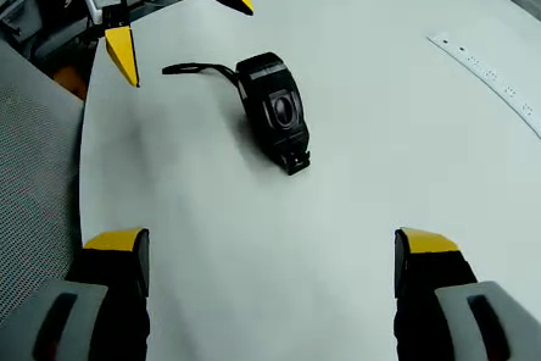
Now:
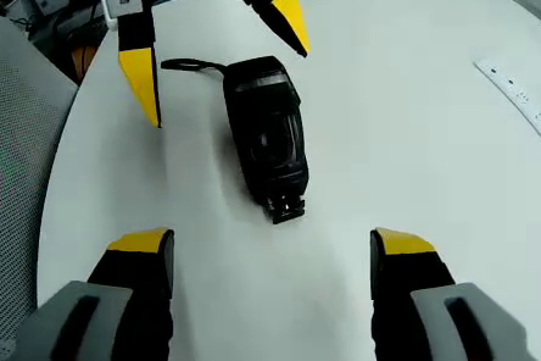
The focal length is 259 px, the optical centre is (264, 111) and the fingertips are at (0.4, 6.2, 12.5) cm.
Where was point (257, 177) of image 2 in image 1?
[272, 141]
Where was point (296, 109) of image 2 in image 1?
[295, 87]
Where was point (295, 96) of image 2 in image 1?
[292, 79]
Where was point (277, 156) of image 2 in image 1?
[285, 122]
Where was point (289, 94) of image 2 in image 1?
[288, 77]
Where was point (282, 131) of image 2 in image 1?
[287, 103]
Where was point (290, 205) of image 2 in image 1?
[298, 158]
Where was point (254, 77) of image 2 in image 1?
[260, 68]
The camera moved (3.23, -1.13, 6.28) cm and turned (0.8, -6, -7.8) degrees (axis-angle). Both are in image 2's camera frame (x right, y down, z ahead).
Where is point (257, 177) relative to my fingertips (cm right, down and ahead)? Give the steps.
Same point in image 1: (272, 141)
Lens distortion: small
Corrected for the turn = (272, 141) rotated by (-0.8, 6, 7.8) degrees = (295, 148)
Shift in x = 295 − 257 = 38 px
Pixels from centre = 295 − 264 = 31 px
Depth = (focal length × move right − pixels from centre × move ahead) / shift = (259 × 3.23 − 31 × 6.28) / 38 = (836.57 − 194.68) / 38 = 641.89 / 38 = 16.9 cm
Right of the camera = (x − centre x) × depth / focal length = (257 − 264) × 16.9 / 259 = -0.5 cm
Down from the camera = (y − centre y) × depth / focal length = (177 − 111) × 16.9 / 259 = 4.3 cm
Offset = (right, down, depth) − fingertips = (-0.5, 4.3, 16.9) − (0.4, 6.2, 12.5) = (-0.9, -1.9, 4.4) cm
Between the fingers? no
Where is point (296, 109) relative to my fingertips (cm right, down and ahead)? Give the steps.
Same point in image 1: (295, 87)
Lens distortion: small
Corrected for the turn = (295, 87) rotated by (-0.8, 6, 7.8) degrees = (326, 97)
Shift in x = 326 − 296 = 30 px
Pixels from centre = 326 − 264 = 62 px
Depth = (focal length × move right − pixels from centre × move ahead) / shift = (259 × 3.23 − 62 × 6.28) / 30 = (836.57 − 389.36) / 30 = 447.21 / 30 = 14.9 cm
Right of the camera = (x − centre x) × depth / focal length = (296 − 264) × 14.9 / 259 = 1.8 cm
Down from the camera = (y − centre y) × depth / focal length = (109 − 111) × 14.9 / 259 = -0.1 cm
Offset = (right, down, depth) − fingertips = (1.8, -0.1, 14.9) − (0.4, 6.2, 12.5) = (1.4, -6.3, 2.4) cm
Between the fingers? no
